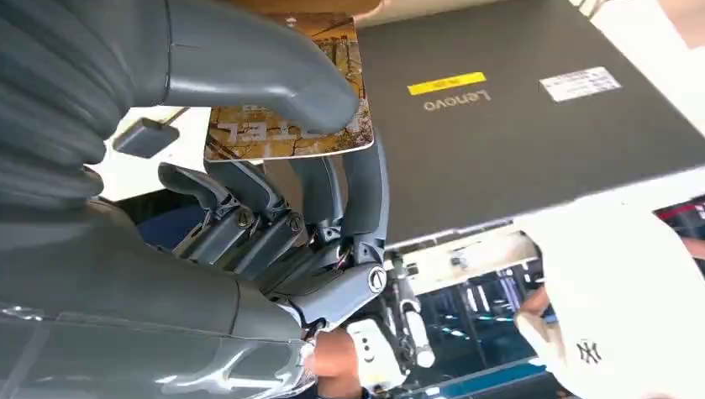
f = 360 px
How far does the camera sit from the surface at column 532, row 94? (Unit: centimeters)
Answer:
32.6 centimeters.
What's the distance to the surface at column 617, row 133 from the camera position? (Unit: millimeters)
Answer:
299 millimeters.
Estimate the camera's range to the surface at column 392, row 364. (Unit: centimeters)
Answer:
186.4 centimeters.
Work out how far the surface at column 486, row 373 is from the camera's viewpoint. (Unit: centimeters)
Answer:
492.6 centimeters.
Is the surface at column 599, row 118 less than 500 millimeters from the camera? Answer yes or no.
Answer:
Yes.
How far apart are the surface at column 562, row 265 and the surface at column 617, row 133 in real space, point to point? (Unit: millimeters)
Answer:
896 millimeters.
